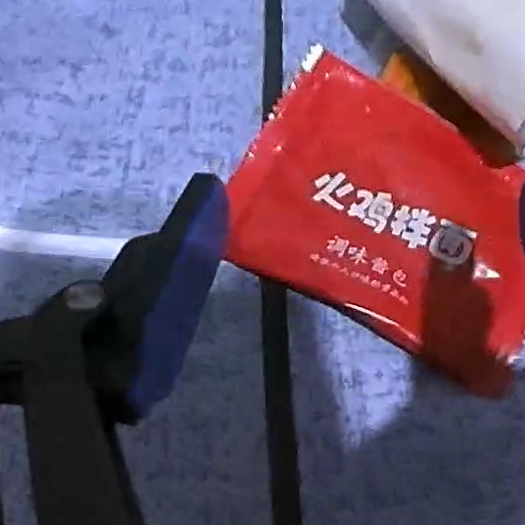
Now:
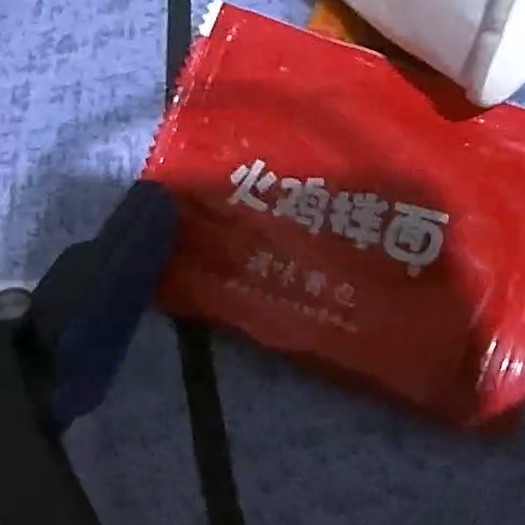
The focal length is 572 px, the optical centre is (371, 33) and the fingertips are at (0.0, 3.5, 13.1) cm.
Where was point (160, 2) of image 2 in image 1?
[257, 46]
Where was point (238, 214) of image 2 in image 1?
[320, 210]
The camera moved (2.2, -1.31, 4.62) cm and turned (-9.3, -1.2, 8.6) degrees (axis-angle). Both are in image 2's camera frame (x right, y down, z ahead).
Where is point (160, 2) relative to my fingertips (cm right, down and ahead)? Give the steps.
Match in image 1: (257, 46)
Lens distortion: too large to triangulate
Estimated depth ≈ 15.2 cm
Right of the camera ≈ -5.9 cm
Down from the camera ≈ -0.9 cm
From the fingertips = (right, down, depth) - fingertips = (-5.9, -0.9, 15.2) - (0.0, 3.5, 13.1) = (-5.9, -4.4, 2.1) cm
Is that point where the fingertips would close? no
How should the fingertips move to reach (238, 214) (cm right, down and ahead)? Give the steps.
Match in image 1: (320, 210)
Lens distortion: noticeable, but triangulation still works here
Corrected for the turn = (320, 210) rotated by (9.3, 1.2, -8.6) degrees = (353, 117)
Shift in x = 353 - 238 = 115 px
Pixels from centre = 353 - 371 = -18 px
Depth = (focal length * move right - pixels from centre * move ahead) / shift = (572 * 2.2 - (-18) * 4.62) / 115 = (1258.4 - (-83.16)) / 115 = 1341.56 / 115 = 11.7 cm
Right of the camera ≈ -2.9 cm
Down from the camera ≈ 3.9 cm
From the fingertips = (right, down, depth) - fingertips = (-2.9, 3.9, 11.7) - (0.0, 3.5, 13.1) = (-2.9, 0.4, -1.4) cm
Is that point where the fingertips would close? maybe
